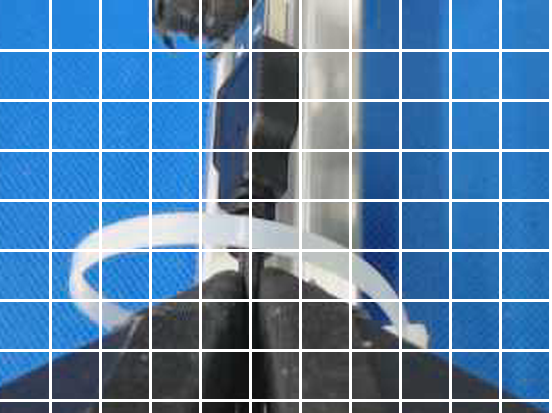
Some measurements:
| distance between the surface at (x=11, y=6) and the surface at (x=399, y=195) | 99 mm. |
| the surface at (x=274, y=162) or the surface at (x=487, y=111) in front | The surface at (x=274, y=162). |
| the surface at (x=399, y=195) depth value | 256 mm. |
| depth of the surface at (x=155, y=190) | 252 mm. |
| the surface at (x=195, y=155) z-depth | 257 mm. |
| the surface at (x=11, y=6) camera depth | 272 mm. |
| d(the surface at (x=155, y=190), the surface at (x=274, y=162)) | 103 mm. |
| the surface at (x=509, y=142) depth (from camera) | 265 mm. |
